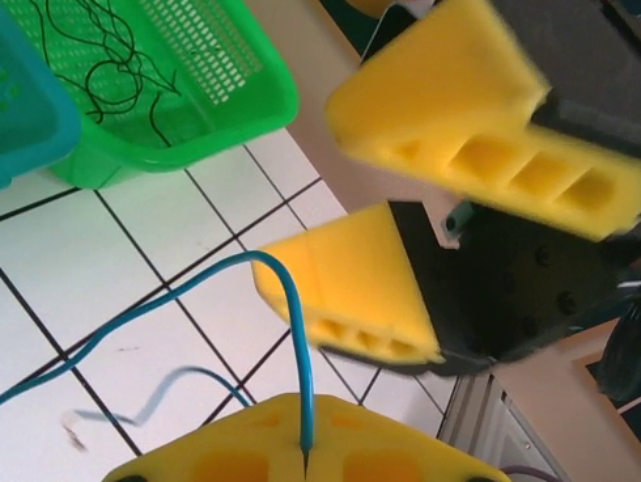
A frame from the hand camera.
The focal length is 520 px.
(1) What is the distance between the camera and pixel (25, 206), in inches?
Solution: 13.9in
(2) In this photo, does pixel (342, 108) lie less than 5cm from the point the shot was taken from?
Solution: Nope
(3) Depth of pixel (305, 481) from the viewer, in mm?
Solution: 64mm
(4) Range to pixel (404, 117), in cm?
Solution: 9.6cm
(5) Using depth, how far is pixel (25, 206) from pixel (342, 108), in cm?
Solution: 32.8cm
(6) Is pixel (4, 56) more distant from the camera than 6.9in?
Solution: Yep
